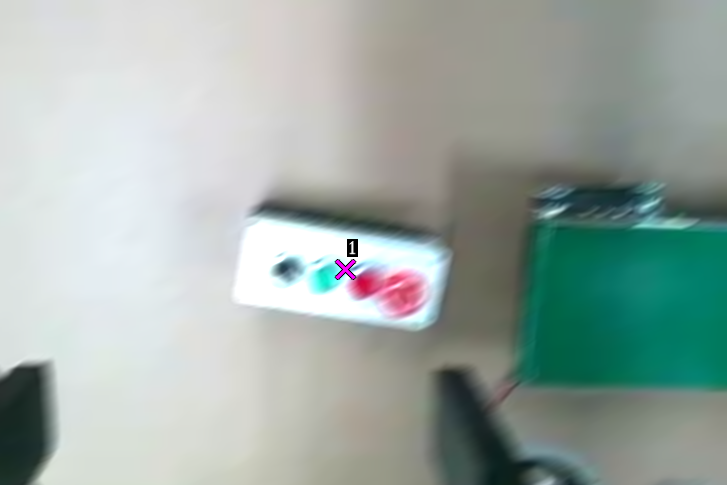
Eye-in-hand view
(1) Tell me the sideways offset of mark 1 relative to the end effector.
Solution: Right: 5.6 centimeters.
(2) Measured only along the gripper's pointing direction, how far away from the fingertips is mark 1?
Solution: 39.9 centimeters.
